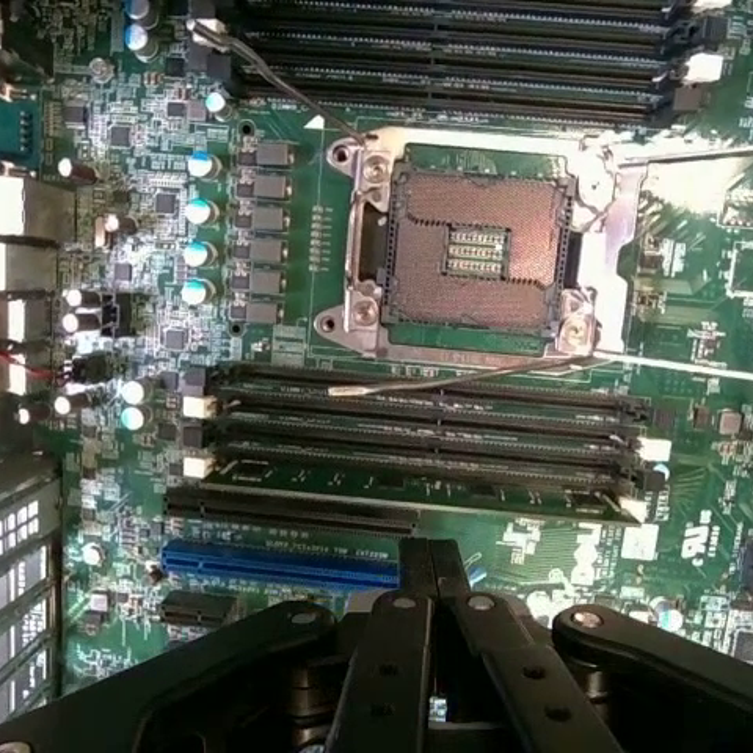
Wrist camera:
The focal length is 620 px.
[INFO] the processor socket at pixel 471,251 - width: 2.3 in
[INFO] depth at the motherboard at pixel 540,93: 7.7 in
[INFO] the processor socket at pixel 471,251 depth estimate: 8.1 in
